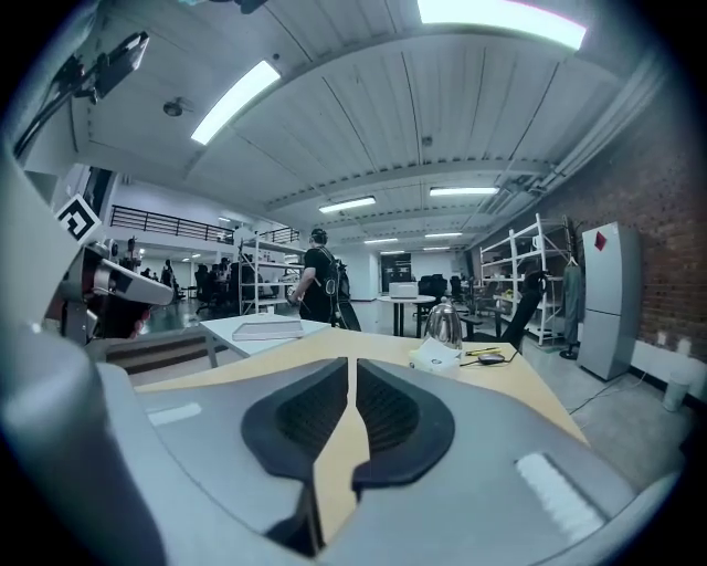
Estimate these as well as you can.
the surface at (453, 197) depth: 3.16 meters
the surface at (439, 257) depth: 5.13 meters
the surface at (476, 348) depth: 0.58 meters
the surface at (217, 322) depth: 1.00 meters
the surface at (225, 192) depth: 2.56 meters
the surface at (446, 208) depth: 3.69 meters
